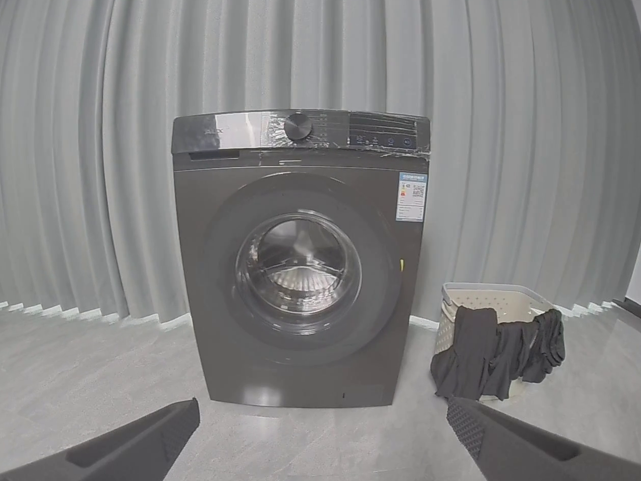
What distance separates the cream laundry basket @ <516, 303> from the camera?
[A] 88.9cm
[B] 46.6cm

[A]

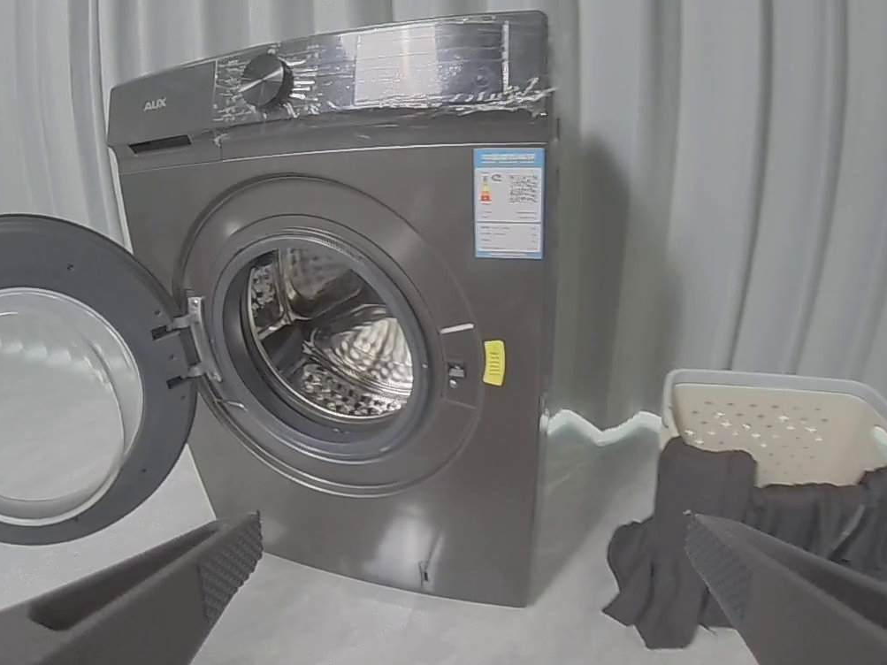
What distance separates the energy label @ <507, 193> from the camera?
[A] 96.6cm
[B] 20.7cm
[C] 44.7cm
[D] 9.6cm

[C]

